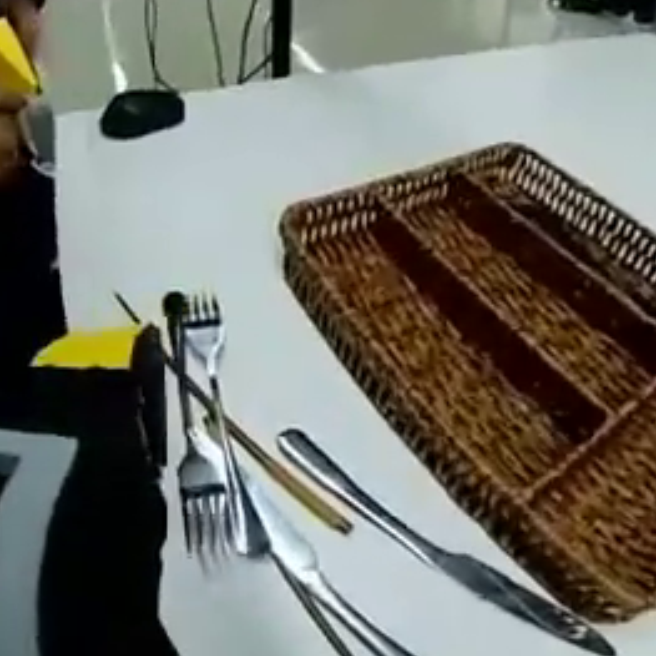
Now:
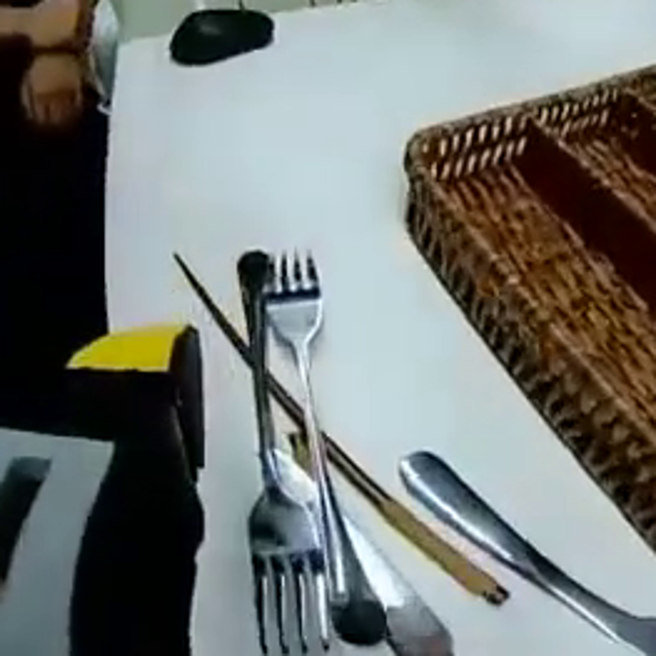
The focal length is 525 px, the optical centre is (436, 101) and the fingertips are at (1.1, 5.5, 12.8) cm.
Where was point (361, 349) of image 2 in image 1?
[249, 360]
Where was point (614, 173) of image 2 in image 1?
[449, 235]
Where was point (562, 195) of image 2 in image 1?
[400, 254]
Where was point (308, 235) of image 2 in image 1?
[210, 280]
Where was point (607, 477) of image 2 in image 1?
[419, 449]
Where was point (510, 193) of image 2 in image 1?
[363, 250]
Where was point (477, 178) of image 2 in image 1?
[338, 239]
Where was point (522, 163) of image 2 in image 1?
[374, 228]
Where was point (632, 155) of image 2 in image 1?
[465, 221]
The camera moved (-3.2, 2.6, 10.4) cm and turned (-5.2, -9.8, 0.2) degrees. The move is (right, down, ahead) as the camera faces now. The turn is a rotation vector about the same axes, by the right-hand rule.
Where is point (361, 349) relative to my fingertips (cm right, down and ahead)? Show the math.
Same point in image 1: (249, 360)
Lens distortion: too large to triangulate
Depth ≈ 22.3 cm
Right of the camera ≈ -3.5 cm
Down from the camera ≈ 11.6 cm
Offset = (right, down, depth) - fingertips = (-3.5, 11.6, 22.3) - (1.1, 5.5, 12.8) = (-4.6, 6.1, 9.5) cm
Would the fingertips close on that exact spot? no
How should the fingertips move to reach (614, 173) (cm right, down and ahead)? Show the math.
Same point in image 1: (449, 235)
Lens distortion: too large to triangulate
Depth ≈ 33.3 cm
Right of the camera ≈ 11.9 cm
Down from the camera ≈ 4.8 cm
Offset = (right, down, depth) - fingertips = (11.9, 4.8, 33.3) - (1.1, 5.5, 12.8) = (10.8, -0.7, 20.5) cm
Would the fingertips close on that exact spot? no
